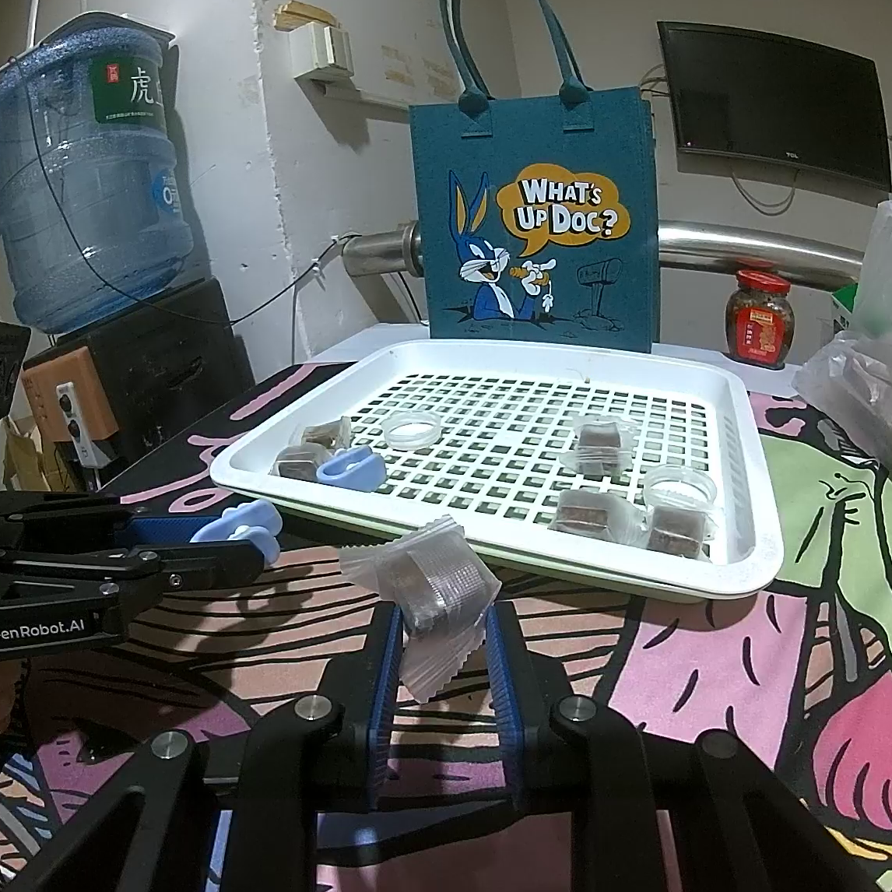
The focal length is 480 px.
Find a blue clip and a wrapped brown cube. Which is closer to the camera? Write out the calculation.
Blue clip: at (352, 467), depth ≈ 26.4 cm
Wrapped brown cube: at (440, 586), depth ≈ 12.0 cm
Comparison: 12.0 < 26.4
Answer: wrapped brown cube
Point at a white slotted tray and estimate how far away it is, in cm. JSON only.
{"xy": [742, 454], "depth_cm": 22.7}
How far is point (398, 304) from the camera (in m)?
0.786
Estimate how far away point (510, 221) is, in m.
0.453
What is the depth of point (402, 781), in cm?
14.4
